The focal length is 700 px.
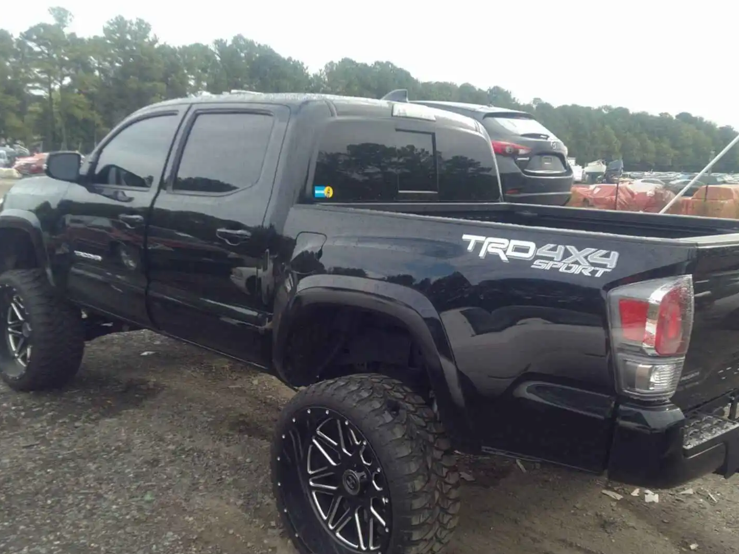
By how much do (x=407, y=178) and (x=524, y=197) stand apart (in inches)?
161

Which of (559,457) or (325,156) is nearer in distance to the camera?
(559,457)

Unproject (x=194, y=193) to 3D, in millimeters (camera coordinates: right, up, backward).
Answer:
(-896, 425, -3637)

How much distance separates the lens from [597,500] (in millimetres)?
3531

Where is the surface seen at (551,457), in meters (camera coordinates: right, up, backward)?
(0.62, -0.61, -2.31)

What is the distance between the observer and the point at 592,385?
216 cm

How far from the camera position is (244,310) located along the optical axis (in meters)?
3.32

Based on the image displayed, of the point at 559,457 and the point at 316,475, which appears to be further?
the point at 316,475

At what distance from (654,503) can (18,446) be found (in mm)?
3485

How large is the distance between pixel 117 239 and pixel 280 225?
1365 mm

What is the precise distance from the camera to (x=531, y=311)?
7.40ft

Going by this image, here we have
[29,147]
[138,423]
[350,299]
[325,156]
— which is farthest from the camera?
[29,147]

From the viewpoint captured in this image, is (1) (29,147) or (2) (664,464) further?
(1) (29,147)

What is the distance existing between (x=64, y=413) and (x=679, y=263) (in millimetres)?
3844

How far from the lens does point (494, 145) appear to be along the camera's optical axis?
7.77m

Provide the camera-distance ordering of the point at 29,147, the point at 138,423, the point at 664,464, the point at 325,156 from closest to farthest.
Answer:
the point at 664,464 → the point at 325,156 → the point at 138,423 → the point at 29,147

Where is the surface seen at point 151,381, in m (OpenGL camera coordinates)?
(-1.60, -0.77, -5.17)

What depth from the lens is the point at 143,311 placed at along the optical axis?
156 inches

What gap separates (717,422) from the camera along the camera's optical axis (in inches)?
91.6

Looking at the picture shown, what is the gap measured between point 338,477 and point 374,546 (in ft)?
1.02

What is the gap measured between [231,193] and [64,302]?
1887 millimetres

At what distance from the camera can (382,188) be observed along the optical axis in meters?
3.57

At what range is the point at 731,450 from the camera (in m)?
2.31
